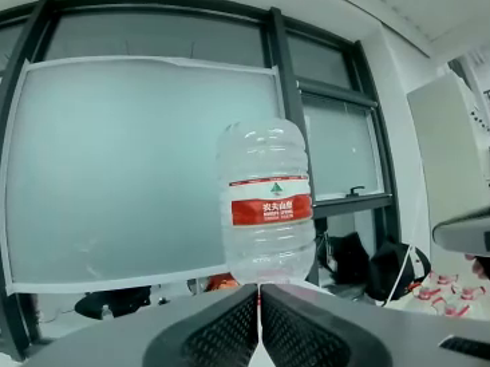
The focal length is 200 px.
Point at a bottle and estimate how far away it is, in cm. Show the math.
Position in the image: (263, 166)
Opposite edges: (222, 204), (311, 198)
Apparent size = √((311 − 222)² + (204 − 198)²) = 89 px
Physical size ≈ 21.1 cm
Depth = focal length × physical size / apparent size = 200 × 21.1 / 89 = 47.4 cm
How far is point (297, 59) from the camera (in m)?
1.40
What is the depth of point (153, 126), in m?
0.92
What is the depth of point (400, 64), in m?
1.37
